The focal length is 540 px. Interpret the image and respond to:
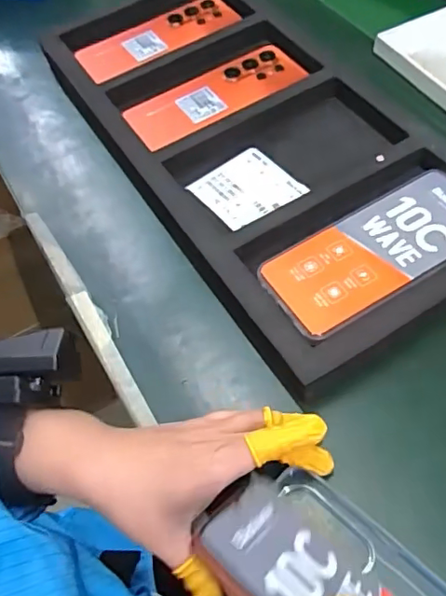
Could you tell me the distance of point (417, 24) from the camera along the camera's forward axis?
0.558 meters

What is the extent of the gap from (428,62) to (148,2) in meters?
0.302

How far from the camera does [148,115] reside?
520 mm

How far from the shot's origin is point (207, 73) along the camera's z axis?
0.543 metres

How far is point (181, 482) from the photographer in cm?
29.2

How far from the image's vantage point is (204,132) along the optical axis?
48.9 cm

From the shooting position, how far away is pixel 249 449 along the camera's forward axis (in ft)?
0.973

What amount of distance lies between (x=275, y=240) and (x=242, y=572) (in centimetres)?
24.4

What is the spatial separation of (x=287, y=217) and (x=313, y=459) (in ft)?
0.619

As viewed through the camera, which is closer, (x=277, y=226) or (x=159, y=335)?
(x=277, y=226)

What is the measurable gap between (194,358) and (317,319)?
1.136 ft

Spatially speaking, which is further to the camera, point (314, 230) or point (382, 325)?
point (314, 230)

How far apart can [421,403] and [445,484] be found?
0.053 m

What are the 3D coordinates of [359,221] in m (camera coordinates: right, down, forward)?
(0.105, -0.056, 0.419)

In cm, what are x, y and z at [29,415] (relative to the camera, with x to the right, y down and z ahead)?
(-11.4, 7.0, 32.0)

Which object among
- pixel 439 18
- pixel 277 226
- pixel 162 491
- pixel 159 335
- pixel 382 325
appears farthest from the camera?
pixel 159 335

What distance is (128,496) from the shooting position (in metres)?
0.298

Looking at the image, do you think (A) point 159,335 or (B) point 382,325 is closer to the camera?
(B) point 382,325

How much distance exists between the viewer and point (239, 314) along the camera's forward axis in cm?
37.7

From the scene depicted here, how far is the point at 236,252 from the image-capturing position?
0.405 meters

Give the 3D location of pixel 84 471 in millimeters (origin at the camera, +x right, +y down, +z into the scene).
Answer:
(-77, 98, 300)

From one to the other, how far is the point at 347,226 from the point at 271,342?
0.121m

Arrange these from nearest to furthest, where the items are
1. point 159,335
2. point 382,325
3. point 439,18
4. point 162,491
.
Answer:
1. point 162,491
2. point 382,325
3. point 439,18
4. point 159,335
